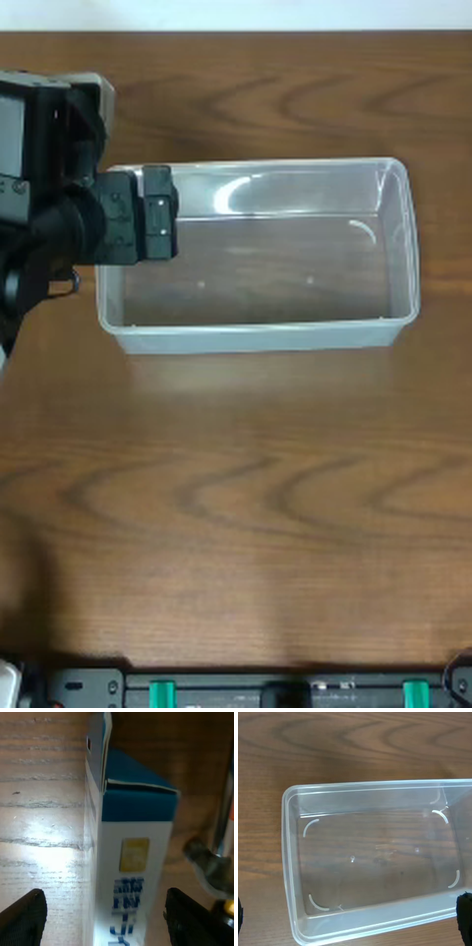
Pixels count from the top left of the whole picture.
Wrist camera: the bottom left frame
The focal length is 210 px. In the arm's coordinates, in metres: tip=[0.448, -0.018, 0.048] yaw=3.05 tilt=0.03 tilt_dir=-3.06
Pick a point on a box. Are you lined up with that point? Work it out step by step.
Box: pixel (133, 855)
Where the gripper would land: (101, 905)
Offset right in the image ~ 0.008 m
Offset up in the image ~ 0.039 m
Image right, in the arm's axes = (cos(yaw), sin(yaw)) = (cos(3.05), sin(3.05)) = (-0.996, 0.091)
Image up, in the arm's axes = (-sin(yaw), cos(yaw)) = (-0.091, -0.996)
Move = offset right * image right + offset up * image up = 0.008 * (-0.996, 0.091) + 0.039 * (-0.091, -0.996) = (-0.012, -0.038) m
Goal = tip + move = (0.448, -0.018) + (-0.012, -0.038) = (0.436, -0.056) m
Length of the move = sqrt((-0.012)**2 + (-0.038)**2) = 0.040 m
Lined up (within 0.02 m)? 0.040 >= 0.02, so no
